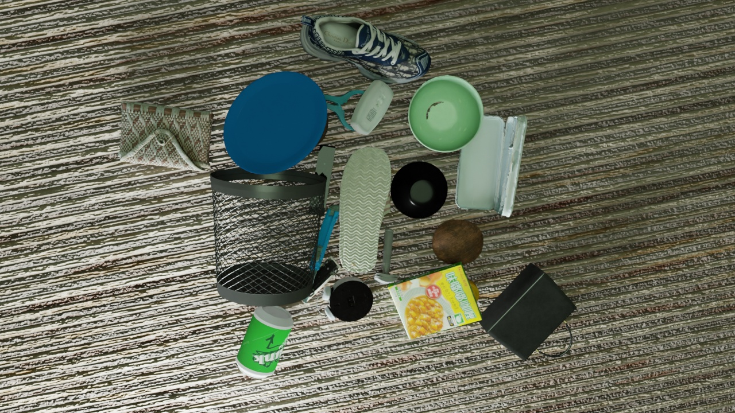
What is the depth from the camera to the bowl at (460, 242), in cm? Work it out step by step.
Edge pixels: (432, 241), (483, 241)
True size parallel to the image plane ≈ 11.2 cm
Size in the image = 483 − 432 = 51 px
Focal length ≈ 530 px
Depth = focal length × true size / size in the image = 530 × 11.2 / 51 = 116.4 cm
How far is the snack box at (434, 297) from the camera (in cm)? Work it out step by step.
Edge pixels: (398, 315), (472, 290)
True size parallel to the image plane ≈ 16.8 cm
Size in the image = √((472 − 398)² + (315 − 290)²) = 78 px
Depth = focal length × true size / size in the image = 530 × 16.8 / 78 = 114.2 cm
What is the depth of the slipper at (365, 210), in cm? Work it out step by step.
Edge pixels: (371, 147), (353, 273)
True size parallel to the image plane ≈ 26.8 cm
Size in the image = √((371 − 353)² + (273 − 147)²) = 127 px
Depth = focal length × true size / size in the image = 530 × 26.8 / 127 = 111.8 cm
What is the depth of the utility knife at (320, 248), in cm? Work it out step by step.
Edge pixels: (331, 205), (308, 300)
True size parallel to the image plane ≈ 20.8 cm
Size in the image = √((331 − 308)² + (300 − 205)²) = 98 px
Depth = focal length × true size / size in the image = 530 × 20.8 / 98 = 112.5 cm
